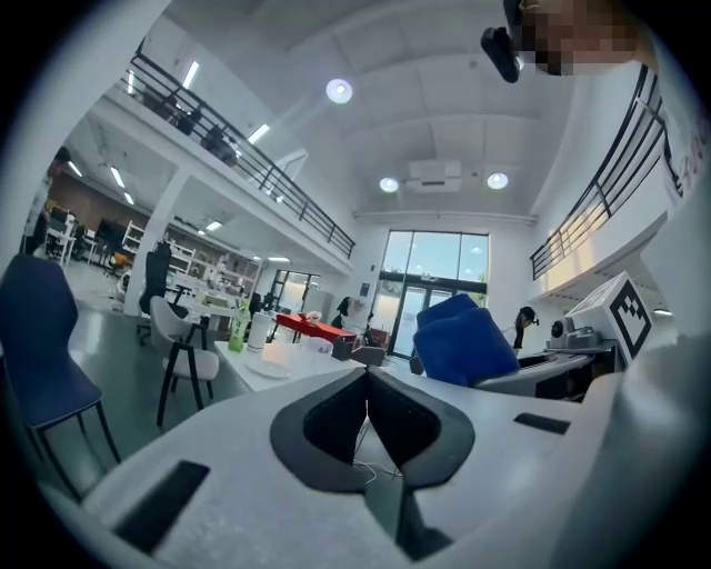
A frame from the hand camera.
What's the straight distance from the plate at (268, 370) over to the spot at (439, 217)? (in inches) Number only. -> 238.7
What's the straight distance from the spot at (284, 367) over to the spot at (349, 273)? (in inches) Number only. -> 218.8
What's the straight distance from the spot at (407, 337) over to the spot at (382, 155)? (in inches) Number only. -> 224.7
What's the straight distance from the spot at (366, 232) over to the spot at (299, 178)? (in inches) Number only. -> 126.3
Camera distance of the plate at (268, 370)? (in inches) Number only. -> 21.1
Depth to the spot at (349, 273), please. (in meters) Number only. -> 6.118
